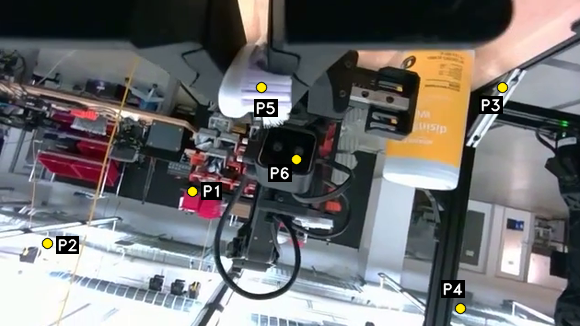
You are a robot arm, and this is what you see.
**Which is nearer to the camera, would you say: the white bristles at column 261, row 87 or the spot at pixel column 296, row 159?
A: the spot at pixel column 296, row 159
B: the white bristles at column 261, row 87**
B

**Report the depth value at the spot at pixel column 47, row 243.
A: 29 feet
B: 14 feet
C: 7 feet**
B

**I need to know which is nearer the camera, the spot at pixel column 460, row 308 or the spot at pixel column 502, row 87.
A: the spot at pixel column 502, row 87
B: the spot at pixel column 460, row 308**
A

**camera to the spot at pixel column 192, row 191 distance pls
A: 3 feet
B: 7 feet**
B

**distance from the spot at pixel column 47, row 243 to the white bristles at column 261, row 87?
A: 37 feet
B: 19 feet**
B

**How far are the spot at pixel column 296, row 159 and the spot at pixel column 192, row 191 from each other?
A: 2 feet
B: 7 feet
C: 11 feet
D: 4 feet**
B

